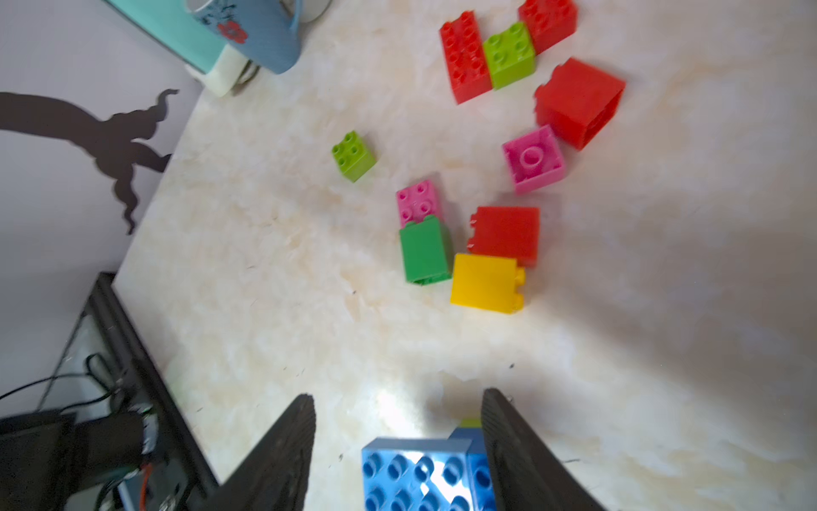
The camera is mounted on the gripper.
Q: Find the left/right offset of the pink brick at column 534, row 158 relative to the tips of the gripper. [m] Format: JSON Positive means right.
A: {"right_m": 0.094}
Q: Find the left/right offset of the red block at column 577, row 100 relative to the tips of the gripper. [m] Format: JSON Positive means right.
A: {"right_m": 0.111}
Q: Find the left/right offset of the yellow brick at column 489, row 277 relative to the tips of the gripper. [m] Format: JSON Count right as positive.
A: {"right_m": 0.057}
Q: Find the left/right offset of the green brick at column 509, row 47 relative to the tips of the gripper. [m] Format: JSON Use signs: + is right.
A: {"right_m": 0.084}
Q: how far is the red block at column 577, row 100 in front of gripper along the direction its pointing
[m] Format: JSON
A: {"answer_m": 0.138}
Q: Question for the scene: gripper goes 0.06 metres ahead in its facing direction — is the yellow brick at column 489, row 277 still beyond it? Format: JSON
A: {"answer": true}
